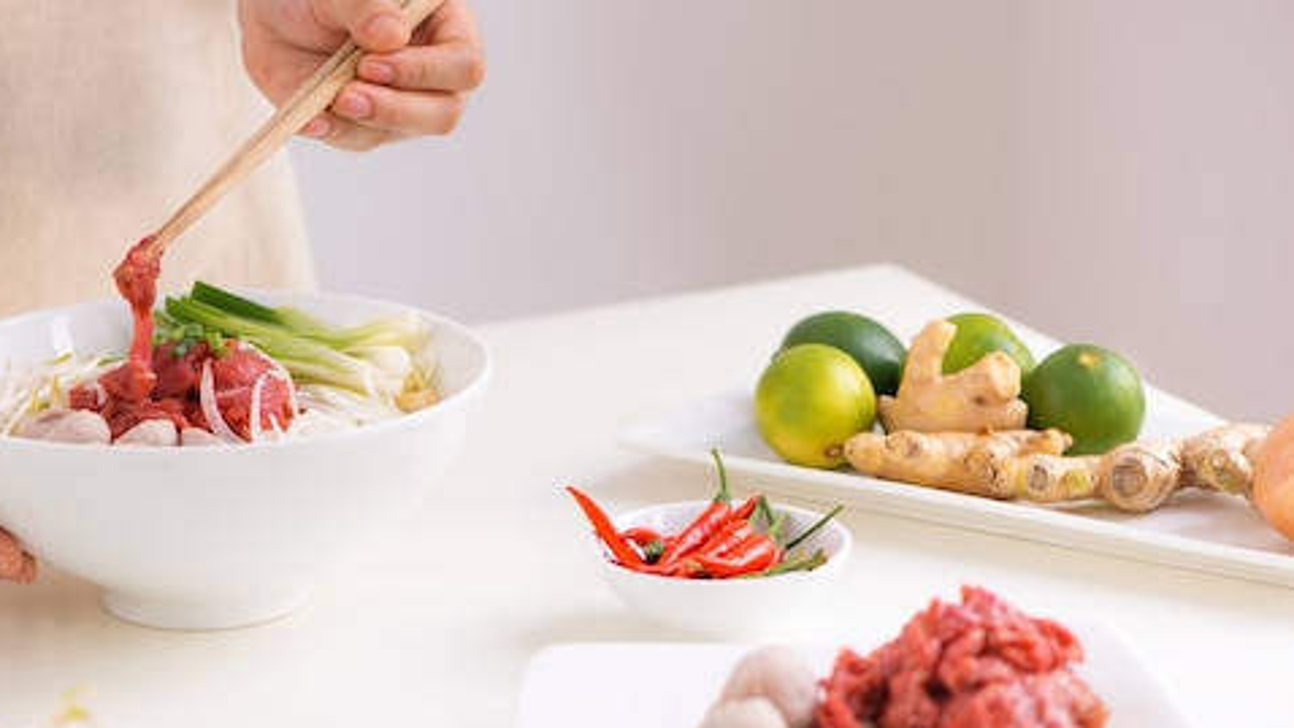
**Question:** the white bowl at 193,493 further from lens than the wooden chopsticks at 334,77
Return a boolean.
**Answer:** false

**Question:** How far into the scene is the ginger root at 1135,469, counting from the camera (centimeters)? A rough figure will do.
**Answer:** approximately 146 centimeters

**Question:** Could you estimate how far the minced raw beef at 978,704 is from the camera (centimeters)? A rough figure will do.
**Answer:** approximately 114 centimeters

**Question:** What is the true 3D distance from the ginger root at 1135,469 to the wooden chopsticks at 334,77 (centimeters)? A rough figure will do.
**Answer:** approximately 37 centimeters

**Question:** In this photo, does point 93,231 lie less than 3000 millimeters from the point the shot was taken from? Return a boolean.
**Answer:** true

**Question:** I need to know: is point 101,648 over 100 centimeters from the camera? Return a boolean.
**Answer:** true

